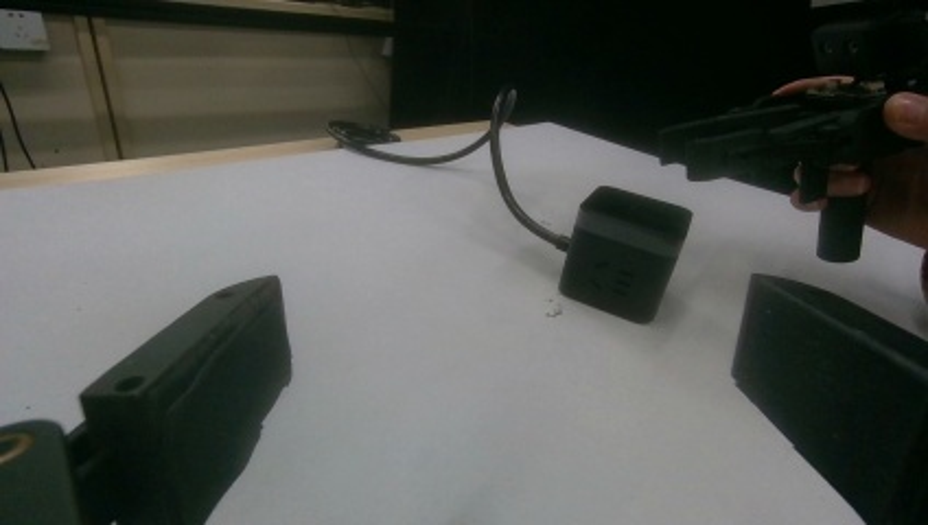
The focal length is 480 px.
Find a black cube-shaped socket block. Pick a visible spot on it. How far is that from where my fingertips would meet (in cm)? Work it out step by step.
Where the fingertips would meet: pixel (504, 294), depth ~ 11.4 cm
Black cube-shaped socket block: pixel (633, 226), depth ~ 25.8 cm
Ahead = object depth - fingertip depth = 25.8 - 11.4 = 14.4 cm
Right of the fingertips ~ 8.2 cm
Down from the fingertips ~ -2.7 cm
Distance = sqrt(ahead**2 + right**2 + down**2) = sqrt(14.4**2 + 8.2**2 + (-2.7)**2) = 16.8 cm
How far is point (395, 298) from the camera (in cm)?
26.3
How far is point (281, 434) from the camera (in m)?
0.176
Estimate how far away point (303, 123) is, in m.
1.543
